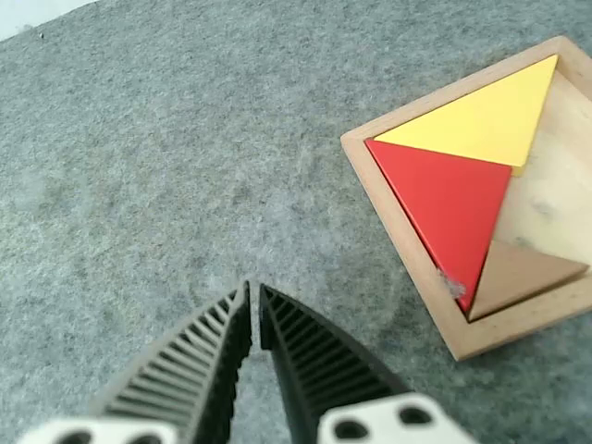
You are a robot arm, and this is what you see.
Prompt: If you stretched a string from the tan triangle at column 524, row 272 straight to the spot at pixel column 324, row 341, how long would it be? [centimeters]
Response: Just about 10.0 centimeters.

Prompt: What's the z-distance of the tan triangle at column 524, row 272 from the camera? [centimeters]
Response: The tan triangle at column 524, row 272 sits about 15.9 centimeters away.

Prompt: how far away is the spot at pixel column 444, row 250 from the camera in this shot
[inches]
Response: It's roughly 6.7 inches from the lens.

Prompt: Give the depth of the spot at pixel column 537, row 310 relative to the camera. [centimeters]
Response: 15.2 centimeters or so.

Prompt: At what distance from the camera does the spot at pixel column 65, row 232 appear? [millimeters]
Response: Around 256 millimeters.

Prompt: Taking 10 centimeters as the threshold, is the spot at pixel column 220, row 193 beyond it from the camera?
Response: yes

